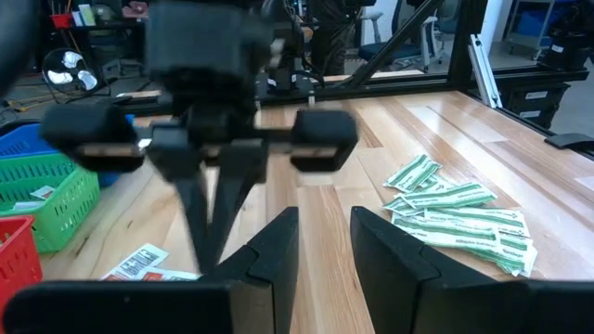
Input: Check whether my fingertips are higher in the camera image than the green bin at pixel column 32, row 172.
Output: no
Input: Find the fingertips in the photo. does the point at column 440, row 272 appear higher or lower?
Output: lower
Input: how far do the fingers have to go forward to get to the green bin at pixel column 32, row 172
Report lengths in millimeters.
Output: about 215 mm
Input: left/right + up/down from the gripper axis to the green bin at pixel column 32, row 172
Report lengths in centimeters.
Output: left 31.1 cm, then down 6.1 cm
